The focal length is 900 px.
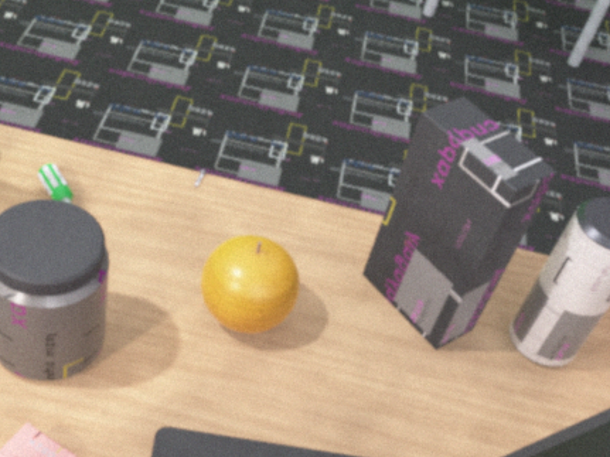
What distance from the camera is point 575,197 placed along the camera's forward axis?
1.945 meters

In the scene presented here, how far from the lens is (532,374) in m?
0.695

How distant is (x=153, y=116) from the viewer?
1866 millimetres

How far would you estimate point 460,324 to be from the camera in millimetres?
687

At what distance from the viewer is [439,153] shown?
62.0 centimetres

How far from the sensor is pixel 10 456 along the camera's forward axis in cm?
52.9
